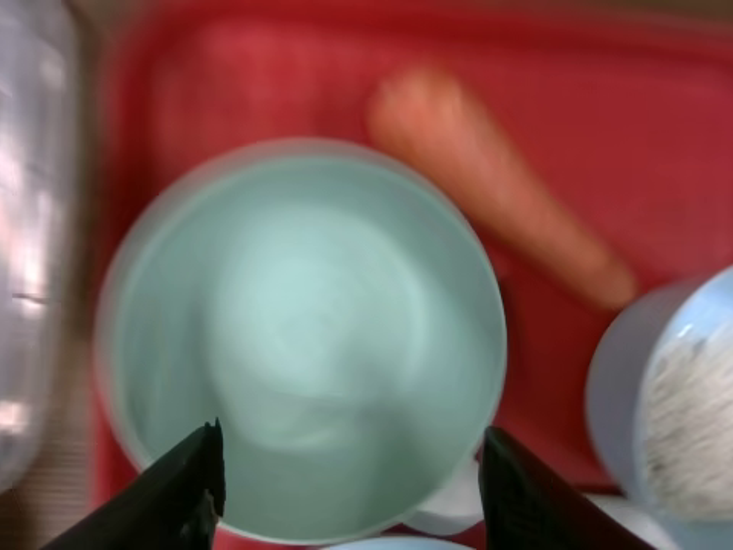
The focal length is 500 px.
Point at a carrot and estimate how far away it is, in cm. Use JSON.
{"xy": [434, 129], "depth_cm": 16.8}
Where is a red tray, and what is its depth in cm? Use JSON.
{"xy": [661, 113], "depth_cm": 22.0}
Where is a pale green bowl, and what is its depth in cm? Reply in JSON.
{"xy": [301, 315], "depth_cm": 19.3}
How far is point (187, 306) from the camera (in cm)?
16.7
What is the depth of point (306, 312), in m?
0.193
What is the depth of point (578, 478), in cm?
21.5
